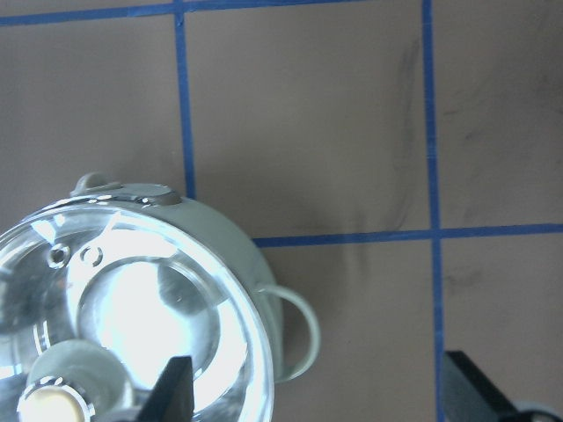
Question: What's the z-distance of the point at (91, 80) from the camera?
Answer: approximately 0.405 m

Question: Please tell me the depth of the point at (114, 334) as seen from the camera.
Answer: approximately 0.362 m

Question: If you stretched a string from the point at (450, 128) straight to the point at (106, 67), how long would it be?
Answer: approximately 0.347 m

